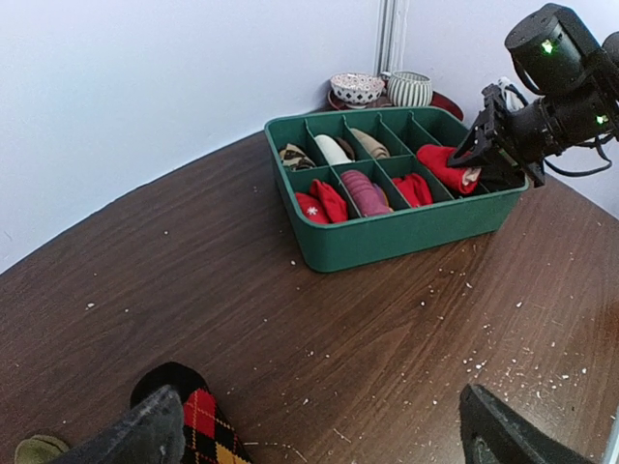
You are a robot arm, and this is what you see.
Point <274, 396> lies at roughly 26 centimetres from the camera.
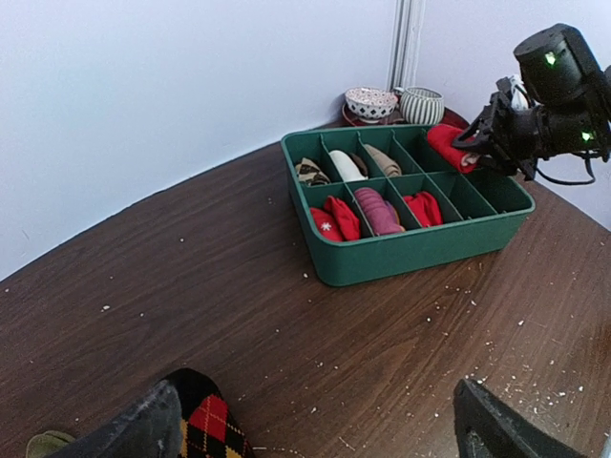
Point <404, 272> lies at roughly 38 centimetres from the camera.
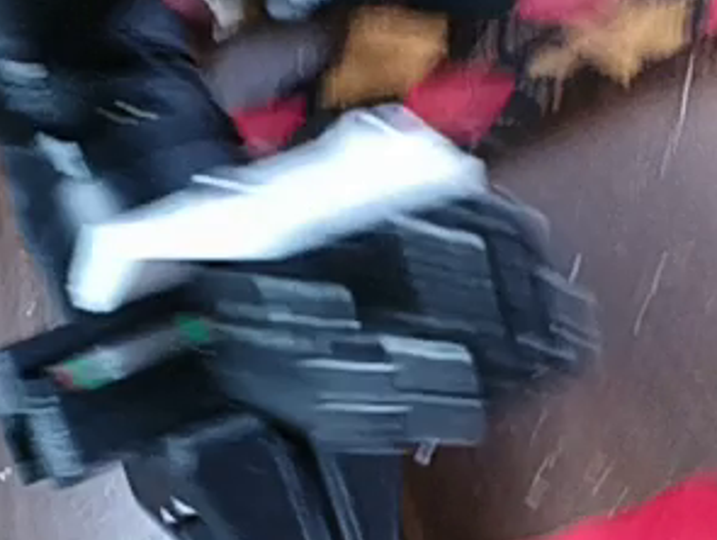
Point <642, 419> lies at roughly 21 centimetres from the camera.
